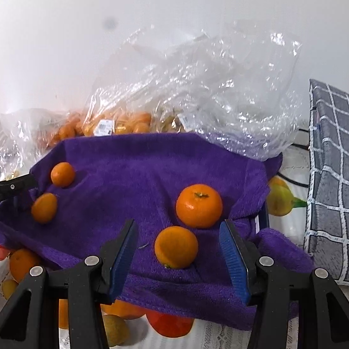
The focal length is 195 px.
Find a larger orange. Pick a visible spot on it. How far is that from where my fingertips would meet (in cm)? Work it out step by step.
Where the fingertips would meet: pixel (180, 227), depth ≈ 12.9 cm
Larger orange: pixel (199, 206), depth ≈ 16.3 cm
Forward = object depth - fingertip depth = 16.3 - 12.9 = 3.4 cm
Right of the fingertips ≈ 1.7 cm
Down from the fingertips ≈ -0.9 cm
Straight-line distance = sqrt(forward^2 + right^2 + down^2) = sqrt(3.4^2 + 1.7^2 + (-0.9)^2) = 3.9 cm
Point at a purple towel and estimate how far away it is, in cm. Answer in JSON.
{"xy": [144, 180], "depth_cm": 24.8}
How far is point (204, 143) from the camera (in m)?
0.251
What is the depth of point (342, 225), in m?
0.131
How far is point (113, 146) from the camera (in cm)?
29.6
